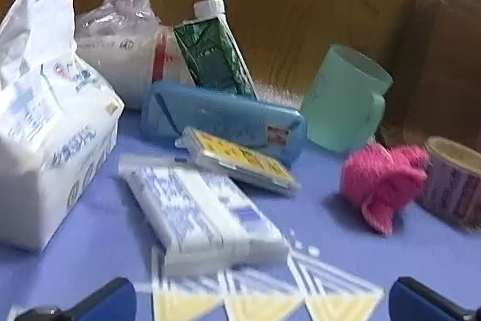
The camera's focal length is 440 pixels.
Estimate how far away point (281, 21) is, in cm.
52.3
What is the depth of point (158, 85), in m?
0.365
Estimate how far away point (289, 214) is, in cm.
31.7
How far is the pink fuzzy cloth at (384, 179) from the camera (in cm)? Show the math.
True size ≈ 6.2 cm
Opposite edges: (351, 155), (413, 200)
Size in the image = √((413 − 351)² + (200 − 155)²) = 77 px
Depth = focal length × true size / size in the image = 440 × 6.2 / 77 = 35.4 cm
